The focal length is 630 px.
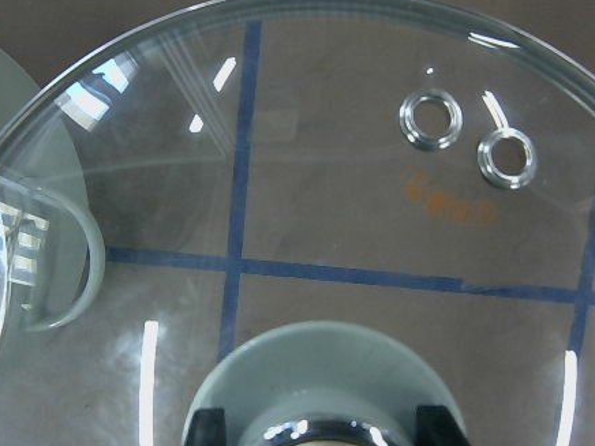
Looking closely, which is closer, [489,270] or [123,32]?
[123,32]

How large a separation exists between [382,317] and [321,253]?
66 mm

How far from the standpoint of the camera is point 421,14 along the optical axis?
180 millimetres

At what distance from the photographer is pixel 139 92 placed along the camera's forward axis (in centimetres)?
19.7

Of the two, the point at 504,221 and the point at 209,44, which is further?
the point at 504,221

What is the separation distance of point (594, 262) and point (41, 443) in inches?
12.88

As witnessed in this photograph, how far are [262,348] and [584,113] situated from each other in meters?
0.114

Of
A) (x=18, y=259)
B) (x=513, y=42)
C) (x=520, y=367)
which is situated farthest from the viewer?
(x=520, y=367)

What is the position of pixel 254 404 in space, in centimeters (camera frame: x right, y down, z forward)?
(-1.0, 4.3, 15.0)

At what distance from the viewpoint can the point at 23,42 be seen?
388mm

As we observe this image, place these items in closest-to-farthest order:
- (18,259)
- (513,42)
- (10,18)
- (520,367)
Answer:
(513,42), (18,259), (10,18), (520,367)

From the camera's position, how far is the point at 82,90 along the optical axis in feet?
0.616

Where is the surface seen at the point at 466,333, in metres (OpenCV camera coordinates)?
(0.114, 0.075, 0.433)

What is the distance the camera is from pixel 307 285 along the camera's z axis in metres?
0.422

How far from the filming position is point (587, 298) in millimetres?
404

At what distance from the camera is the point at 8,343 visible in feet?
0.697

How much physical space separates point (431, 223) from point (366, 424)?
0.274m

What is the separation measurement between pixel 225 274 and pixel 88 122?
0.196 m

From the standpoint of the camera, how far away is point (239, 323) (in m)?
0.386

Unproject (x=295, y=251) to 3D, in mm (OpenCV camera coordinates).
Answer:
(-1, 18, 401)

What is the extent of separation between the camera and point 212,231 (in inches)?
13.67

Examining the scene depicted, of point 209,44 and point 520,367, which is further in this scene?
point 520,367
